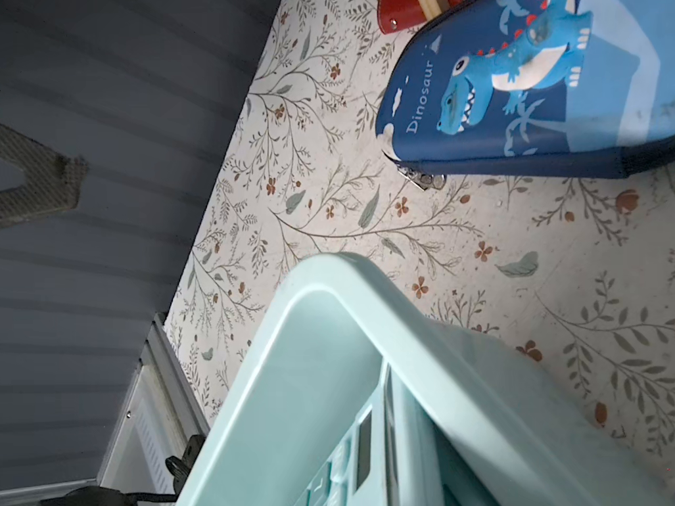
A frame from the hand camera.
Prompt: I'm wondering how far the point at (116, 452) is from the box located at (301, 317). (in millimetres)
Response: 652 millimetres

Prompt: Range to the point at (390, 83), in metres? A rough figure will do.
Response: 0.32 metres

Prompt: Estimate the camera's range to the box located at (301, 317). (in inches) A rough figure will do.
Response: 6 inches

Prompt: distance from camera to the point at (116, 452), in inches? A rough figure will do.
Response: 27 inches

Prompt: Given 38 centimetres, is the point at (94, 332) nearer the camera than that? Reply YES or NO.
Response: NO

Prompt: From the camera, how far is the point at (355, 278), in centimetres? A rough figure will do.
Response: 13 centimetres

